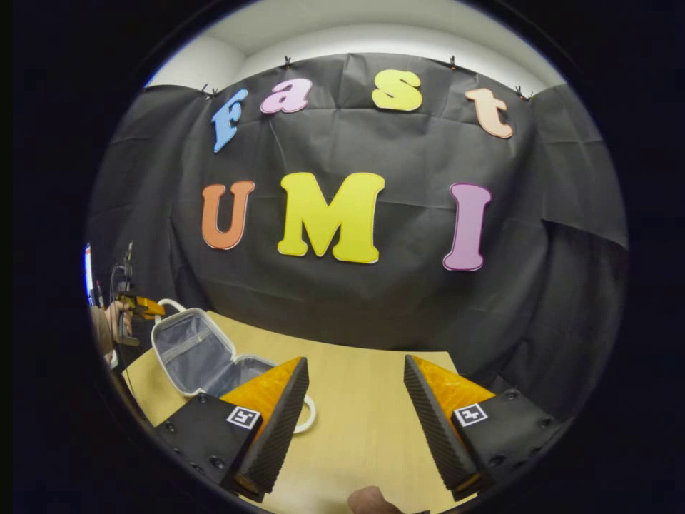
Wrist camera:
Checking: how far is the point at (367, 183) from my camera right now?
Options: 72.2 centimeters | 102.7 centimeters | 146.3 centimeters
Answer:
72.2 centimeters
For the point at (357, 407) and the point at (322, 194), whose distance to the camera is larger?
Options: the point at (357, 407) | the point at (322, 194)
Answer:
the point at (322, 194)
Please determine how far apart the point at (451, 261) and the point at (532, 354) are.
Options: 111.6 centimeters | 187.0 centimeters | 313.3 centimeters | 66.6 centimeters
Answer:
66.6 centimeters
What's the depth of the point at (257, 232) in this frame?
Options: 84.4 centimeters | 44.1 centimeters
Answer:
84.4 centimeters
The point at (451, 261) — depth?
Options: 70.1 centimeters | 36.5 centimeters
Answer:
70.1 centimeters
